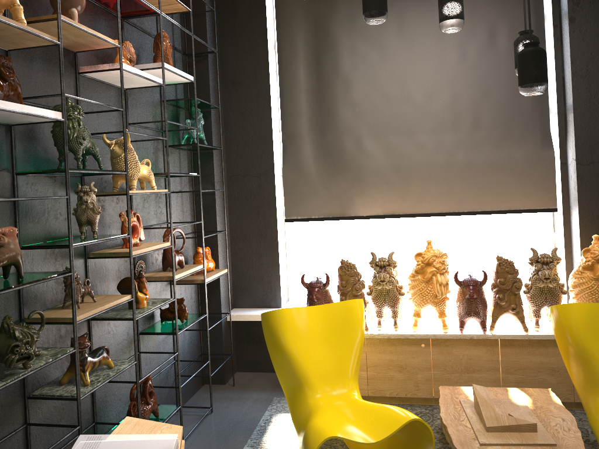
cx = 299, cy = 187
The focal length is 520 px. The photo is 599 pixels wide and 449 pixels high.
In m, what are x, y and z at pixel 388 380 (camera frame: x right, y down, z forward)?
(0.63, 1.38, 3.69)

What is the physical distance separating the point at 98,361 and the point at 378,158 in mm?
2627

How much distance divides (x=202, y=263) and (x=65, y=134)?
6.10ft

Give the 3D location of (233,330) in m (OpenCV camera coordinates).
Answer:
(-0.58, 1.26, 4.53)

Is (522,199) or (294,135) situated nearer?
(522,199)

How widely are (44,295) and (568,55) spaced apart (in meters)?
3.80

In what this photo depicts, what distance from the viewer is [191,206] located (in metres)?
4.23

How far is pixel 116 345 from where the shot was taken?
3.05m

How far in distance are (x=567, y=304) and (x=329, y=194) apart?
2.06m

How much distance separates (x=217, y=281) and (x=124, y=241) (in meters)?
1.43

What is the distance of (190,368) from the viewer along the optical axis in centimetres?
404

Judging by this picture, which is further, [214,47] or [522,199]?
[214,47]

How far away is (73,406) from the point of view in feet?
8.68

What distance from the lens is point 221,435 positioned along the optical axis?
134 inches

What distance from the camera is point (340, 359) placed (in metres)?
3.06

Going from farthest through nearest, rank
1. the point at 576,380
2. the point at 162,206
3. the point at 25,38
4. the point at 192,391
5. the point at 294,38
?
the point at 294,38, the point at 192,391, the point at 162,206, the point at 576,380, the point at 25,38

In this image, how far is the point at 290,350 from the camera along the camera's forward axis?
9.74ft

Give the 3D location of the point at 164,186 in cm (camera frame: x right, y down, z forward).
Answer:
(-99, 0, 377)

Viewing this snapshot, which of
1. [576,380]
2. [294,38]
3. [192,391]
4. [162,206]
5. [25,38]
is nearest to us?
[25,38]

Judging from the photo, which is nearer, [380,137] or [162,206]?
[162,206]

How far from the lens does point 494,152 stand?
162 inches

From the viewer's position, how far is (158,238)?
11.9 feet

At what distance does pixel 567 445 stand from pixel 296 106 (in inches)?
120
